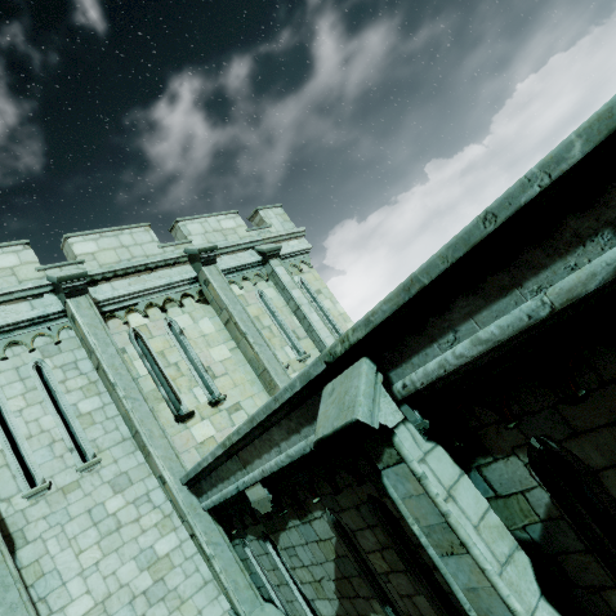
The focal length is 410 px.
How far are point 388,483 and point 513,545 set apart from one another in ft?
3.88

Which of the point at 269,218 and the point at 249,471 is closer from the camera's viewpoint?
the point at 249,471

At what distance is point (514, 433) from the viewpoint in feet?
11.6

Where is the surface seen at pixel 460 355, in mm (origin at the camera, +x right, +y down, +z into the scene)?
(1209, 395, 3417)

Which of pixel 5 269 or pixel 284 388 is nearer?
pixel 284 388

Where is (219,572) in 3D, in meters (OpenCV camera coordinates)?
(-1.66, 4.97, 7.16)

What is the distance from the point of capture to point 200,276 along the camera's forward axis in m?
11.4

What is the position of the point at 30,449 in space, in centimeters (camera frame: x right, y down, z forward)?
(-528, 268, 714)

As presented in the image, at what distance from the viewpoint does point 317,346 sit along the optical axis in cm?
1260

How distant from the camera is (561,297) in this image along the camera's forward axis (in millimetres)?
2877

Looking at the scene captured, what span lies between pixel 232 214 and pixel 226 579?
10.5m

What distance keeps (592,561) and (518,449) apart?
102cm

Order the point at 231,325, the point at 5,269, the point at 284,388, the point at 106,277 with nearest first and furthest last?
the point at 284,388 < the point at 5,269 < the point at 106,277 < the point at 231,325

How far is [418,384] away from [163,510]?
649cm

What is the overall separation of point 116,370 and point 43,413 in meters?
1.60

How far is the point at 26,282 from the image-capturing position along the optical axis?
875 cm

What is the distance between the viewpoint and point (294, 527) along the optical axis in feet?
20.1

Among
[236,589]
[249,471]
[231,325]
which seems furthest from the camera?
[231,325]

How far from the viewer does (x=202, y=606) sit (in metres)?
7.00

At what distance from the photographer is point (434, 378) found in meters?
3.62

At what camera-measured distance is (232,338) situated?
1118cm

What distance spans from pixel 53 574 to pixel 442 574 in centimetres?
642

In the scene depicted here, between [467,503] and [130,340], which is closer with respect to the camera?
[467,503]
